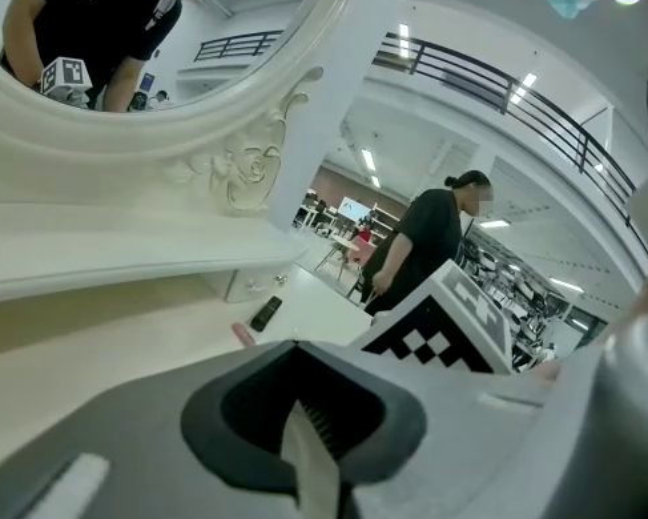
Operator: What depth does the camera see point (282,252) at (centimeters)?
Robot: 31.0cm
Operator: Estimate depth: point (467,233). Measure in centimeters.
Robot: 214.7cm
Operator: Guess how far point (425,316) is from the lens. Measure in centimeters.
Robot: 9.8cm
Operator: which is nearer, point (431,153) or point (205,143)
Robot: Point (205,143)
Operator: What's the depth of point (225,192) in this frame (centimeters)?
Robot: 28.2cm
Operator: How far off is point (216,129) from whoever took this picture (centimeters)?
Robot: 19.5cm
Operator: How much distance lies between point (467,233) and point (425,316), point to point (centimeters)?
Robot: 263.6cm
